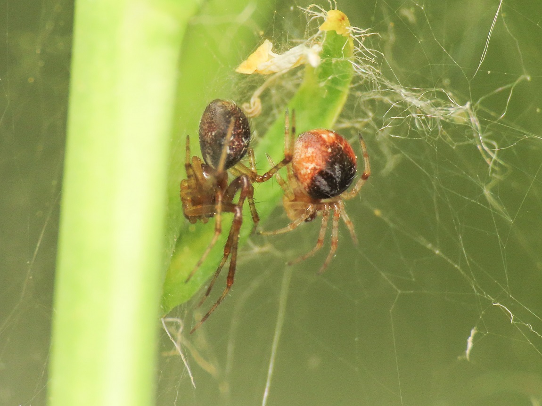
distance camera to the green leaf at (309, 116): 2 centimeters
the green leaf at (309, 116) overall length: 1 centimeter
